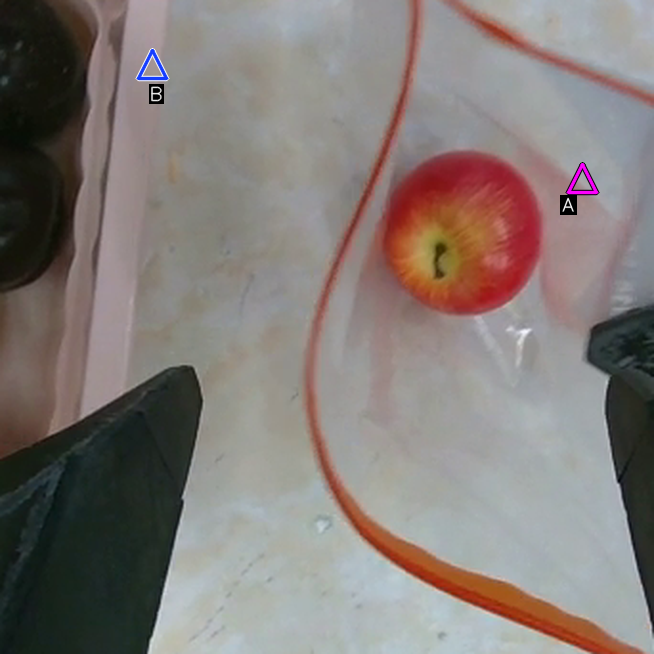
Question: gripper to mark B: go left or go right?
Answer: left

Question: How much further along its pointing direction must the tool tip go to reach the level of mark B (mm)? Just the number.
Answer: 109

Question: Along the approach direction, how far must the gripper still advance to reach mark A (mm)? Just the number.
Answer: 268

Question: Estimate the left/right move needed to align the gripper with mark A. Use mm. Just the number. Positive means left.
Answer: -108

